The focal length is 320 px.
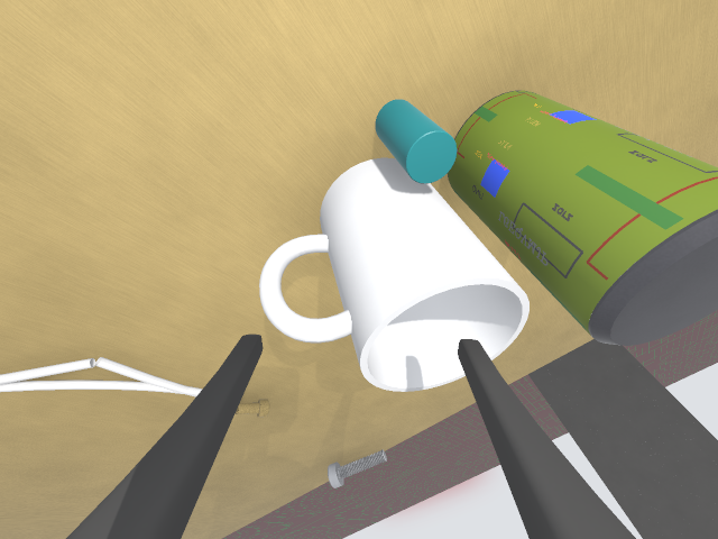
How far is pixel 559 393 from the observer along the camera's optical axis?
53.07 inches

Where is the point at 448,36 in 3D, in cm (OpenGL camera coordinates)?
(4.1, 10.7, -14.9)

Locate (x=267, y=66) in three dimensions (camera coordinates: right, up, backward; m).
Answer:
(-0.040, 0.088, -0.140)

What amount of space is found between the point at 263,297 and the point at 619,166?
0.14m

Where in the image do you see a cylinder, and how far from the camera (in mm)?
(415,142), 129 mm

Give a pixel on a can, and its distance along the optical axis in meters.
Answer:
(595, 215), 0.108 meters

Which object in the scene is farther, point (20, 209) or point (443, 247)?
point (20, 209)

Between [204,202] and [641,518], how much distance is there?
1573 millimetres

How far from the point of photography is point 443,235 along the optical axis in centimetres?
12.7

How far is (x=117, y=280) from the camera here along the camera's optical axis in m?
0.19

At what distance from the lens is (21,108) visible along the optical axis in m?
0.13

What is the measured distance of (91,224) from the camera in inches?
6.53

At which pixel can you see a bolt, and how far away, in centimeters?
(254, 408), 30.3 centimeters

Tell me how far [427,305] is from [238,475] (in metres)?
0.40

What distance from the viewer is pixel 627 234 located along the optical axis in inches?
3.89

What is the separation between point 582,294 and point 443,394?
1.108 feet

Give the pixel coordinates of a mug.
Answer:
(394, 271)

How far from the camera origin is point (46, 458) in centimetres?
29.3

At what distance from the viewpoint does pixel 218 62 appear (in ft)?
0.44

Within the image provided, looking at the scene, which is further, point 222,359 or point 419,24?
point 222,359

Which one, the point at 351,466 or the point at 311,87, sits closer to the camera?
the point at 311,87
